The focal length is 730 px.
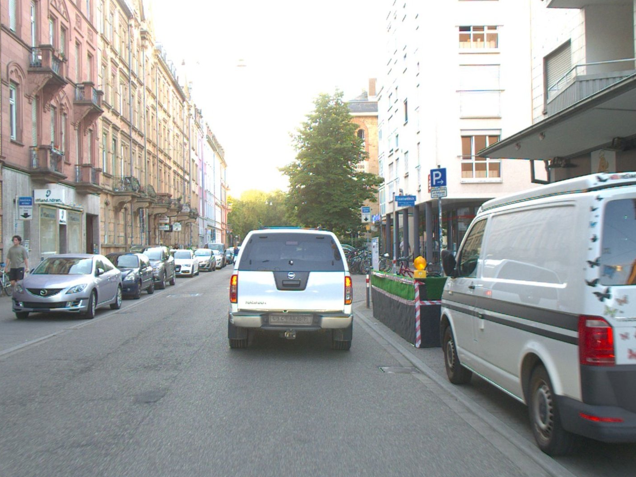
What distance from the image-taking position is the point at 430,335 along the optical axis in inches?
450

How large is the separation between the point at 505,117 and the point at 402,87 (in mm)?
9618

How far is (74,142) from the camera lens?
106ft

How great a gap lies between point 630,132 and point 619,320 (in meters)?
11.3

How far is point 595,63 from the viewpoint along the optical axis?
14.0m

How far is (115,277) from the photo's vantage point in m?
18.6

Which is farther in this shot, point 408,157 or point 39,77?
point 408,157

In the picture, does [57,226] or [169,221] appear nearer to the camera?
[57,226]

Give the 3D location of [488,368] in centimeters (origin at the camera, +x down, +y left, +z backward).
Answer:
(121, -166, -712)

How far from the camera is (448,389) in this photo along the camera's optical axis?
8111 mm

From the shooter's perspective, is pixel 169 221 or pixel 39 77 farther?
pixel 169 221

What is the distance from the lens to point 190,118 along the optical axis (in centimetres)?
7787

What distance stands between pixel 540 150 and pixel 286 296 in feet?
33.7

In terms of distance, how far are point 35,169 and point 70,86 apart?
220 inches

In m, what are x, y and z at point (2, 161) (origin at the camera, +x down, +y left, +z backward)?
(-2.42, 10.35, -23.43)

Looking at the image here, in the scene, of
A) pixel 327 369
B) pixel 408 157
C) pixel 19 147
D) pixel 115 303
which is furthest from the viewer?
pixel 408 157

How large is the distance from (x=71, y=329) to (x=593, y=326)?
465 inches

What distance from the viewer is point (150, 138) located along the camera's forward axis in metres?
53.2

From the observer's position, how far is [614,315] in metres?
4.72

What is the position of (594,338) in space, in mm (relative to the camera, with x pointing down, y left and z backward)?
(626, -1804, -4811)

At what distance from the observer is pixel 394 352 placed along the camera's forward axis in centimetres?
1080

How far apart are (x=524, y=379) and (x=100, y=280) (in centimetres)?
1328

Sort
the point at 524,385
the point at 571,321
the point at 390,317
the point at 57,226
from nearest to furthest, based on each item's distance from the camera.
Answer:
the point at 571,321, the point at 524,385, the point at 390,317, the point at 57,226
